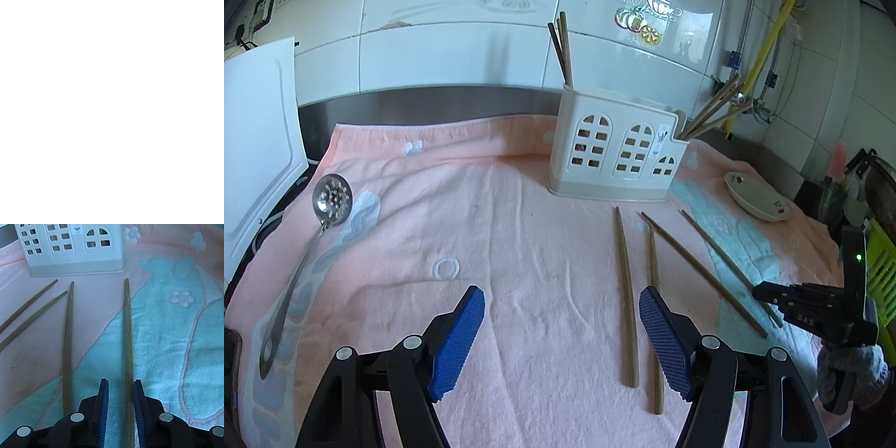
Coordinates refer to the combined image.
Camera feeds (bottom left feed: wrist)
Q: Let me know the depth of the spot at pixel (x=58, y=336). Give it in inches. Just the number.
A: 7.4
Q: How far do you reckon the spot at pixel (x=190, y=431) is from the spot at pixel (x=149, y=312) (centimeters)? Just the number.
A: 15.4
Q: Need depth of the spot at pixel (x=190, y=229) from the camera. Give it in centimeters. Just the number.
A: 29.2
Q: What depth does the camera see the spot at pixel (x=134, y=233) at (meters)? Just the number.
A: 0.330
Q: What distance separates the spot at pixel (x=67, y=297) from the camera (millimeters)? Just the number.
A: 240
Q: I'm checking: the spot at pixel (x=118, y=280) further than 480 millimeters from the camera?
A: No.
